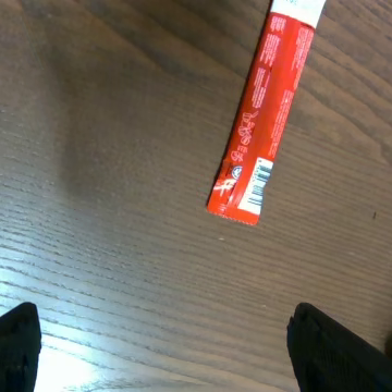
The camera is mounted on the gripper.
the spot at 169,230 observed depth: 21.4 cm
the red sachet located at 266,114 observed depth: 21.3 cm
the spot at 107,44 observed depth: 18.7 cm
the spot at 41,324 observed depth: 19.7 cm
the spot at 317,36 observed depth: 22.9 cm
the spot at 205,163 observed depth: 21.6 cm
